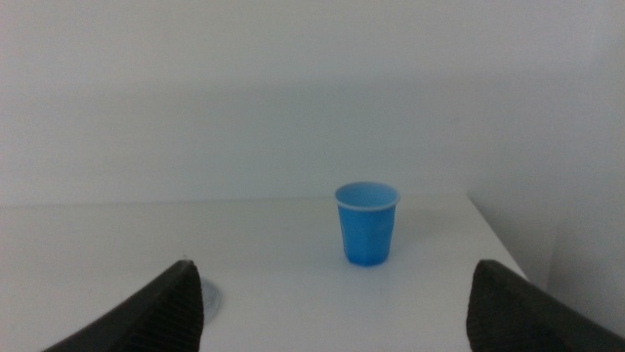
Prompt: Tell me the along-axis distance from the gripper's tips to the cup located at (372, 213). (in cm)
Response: 30.5 cm

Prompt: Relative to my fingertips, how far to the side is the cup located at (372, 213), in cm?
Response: right by 5.4 cm

